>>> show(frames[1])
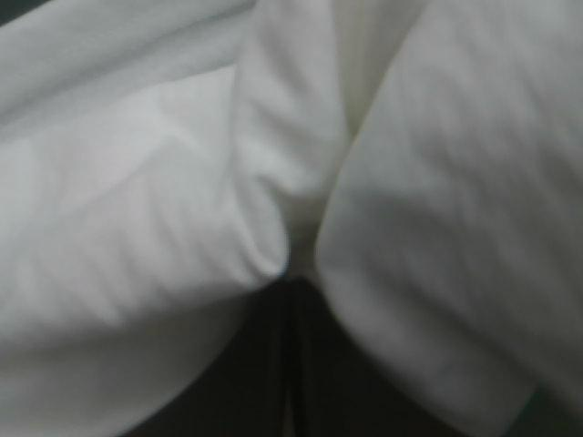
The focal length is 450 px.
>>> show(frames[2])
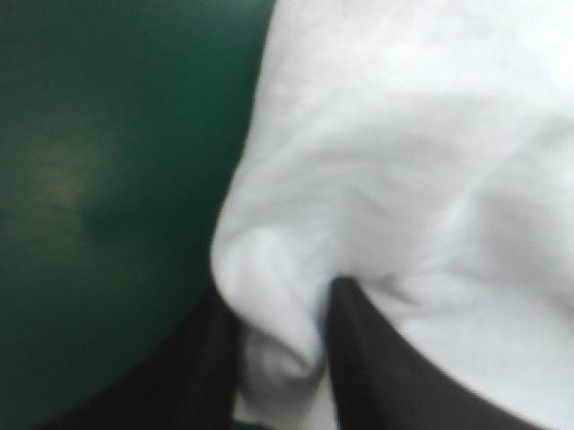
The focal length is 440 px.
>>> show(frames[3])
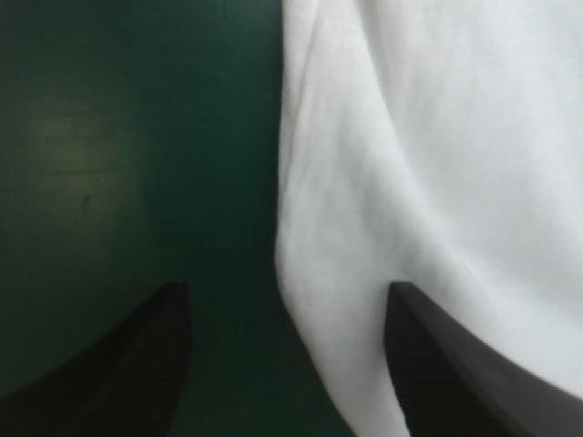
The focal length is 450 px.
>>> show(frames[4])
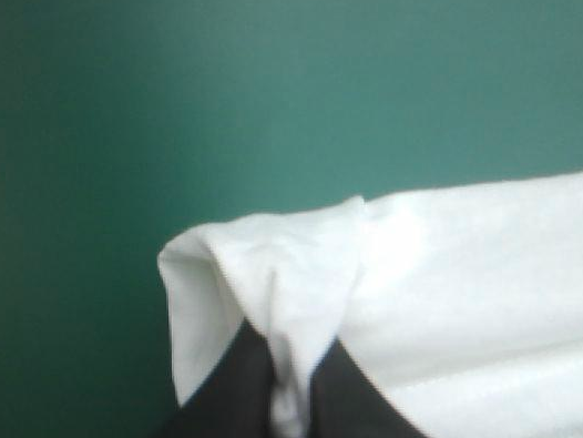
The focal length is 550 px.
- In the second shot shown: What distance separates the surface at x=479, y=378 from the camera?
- 127 millimetres
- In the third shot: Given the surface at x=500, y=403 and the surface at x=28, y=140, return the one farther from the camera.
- the surface at x=28, y=140
